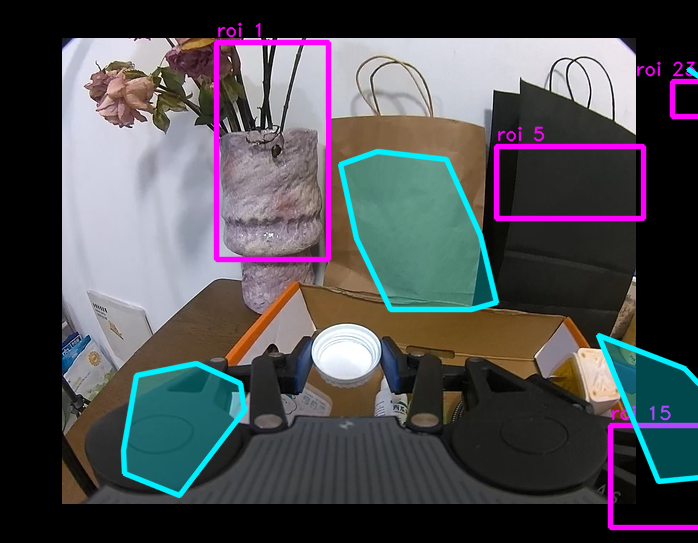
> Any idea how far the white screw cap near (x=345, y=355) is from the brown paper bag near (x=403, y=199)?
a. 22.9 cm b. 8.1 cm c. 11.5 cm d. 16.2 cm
a
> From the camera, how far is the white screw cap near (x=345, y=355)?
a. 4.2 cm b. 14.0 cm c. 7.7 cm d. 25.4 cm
b
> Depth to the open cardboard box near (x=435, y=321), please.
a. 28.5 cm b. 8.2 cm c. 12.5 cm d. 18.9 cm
a
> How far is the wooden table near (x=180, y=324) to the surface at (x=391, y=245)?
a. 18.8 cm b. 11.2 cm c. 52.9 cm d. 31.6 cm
d
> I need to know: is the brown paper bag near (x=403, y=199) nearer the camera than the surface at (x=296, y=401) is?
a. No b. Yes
a
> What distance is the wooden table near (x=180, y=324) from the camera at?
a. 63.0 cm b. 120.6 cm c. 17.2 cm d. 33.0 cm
d
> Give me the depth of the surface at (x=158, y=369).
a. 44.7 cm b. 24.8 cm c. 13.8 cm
b
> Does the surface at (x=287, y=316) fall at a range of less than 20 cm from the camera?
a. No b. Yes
a
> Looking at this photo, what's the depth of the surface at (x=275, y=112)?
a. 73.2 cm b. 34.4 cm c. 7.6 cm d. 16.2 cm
b
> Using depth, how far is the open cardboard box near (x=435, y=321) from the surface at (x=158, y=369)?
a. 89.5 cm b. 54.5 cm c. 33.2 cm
c
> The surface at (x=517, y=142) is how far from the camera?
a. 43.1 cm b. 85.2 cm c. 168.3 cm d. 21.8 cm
d
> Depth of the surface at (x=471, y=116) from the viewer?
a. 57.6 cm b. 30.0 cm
b
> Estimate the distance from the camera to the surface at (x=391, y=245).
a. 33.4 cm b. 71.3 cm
a
